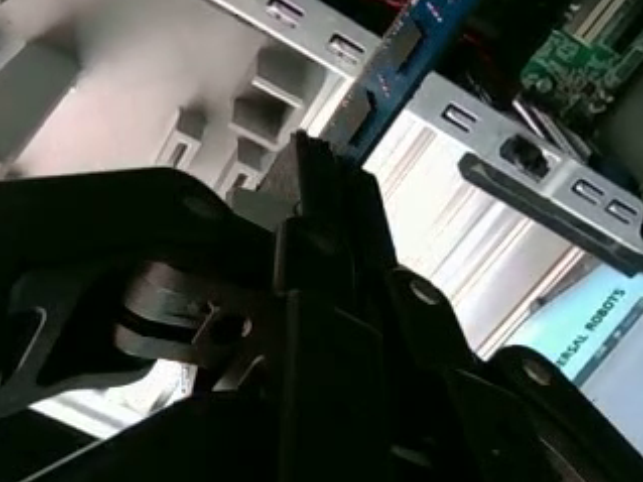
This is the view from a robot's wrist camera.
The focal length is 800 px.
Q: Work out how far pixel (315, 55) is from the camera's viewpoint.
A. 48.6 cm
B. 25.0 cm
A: B.
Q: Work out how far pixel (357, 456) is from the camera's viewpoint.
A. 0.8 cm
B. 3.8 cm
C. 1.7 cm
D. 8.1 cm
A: D.
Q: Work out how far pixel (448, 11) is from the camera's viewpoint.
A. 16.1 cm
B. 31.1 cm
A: A.
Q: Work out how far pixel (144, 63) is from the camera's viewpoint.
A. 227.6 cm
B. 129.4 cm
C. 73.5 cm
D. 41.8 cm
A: D.
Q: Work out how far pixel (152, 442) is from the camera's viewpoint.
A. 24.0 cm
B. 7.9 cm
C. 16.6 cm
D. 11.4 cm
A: B.
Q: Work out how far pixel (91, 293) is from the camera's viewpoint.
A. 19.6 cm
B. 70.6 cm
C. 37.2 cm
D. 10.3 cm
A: D.
